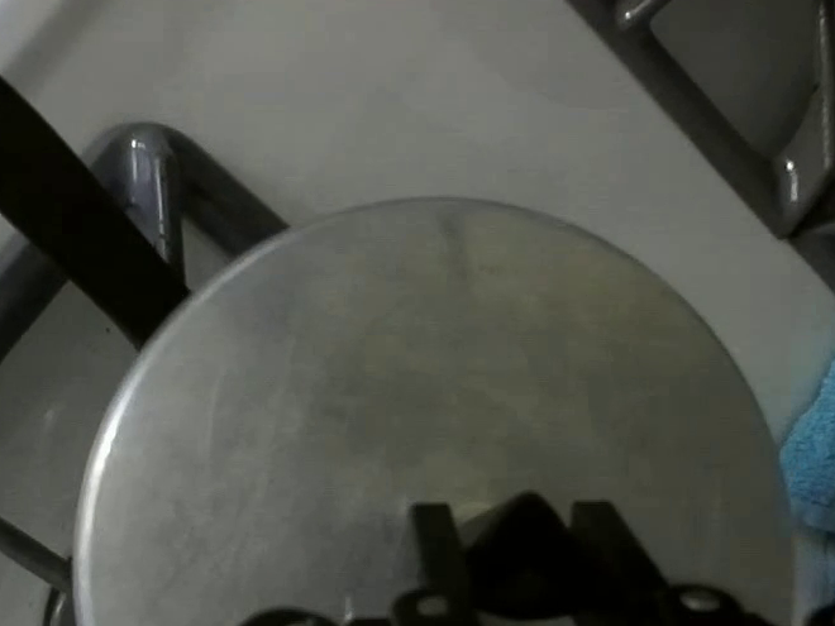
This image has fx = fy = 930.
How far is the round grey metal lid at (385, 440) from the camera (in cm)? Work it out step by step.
Actual size ≈ 13.8 cm
Opposite edges: (85, 485), (747, 387)
Size in the image = sqrt((747 - 85)^2 + (485 - 387)^2) = 669 px
Distance = focal length * actual size / size in the image = 930 * 13.8 / 669 = 19.2 cm
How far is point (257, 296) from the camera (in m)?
0.175
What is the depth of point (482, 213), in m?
0.187
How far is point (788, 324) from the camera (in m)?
0.394
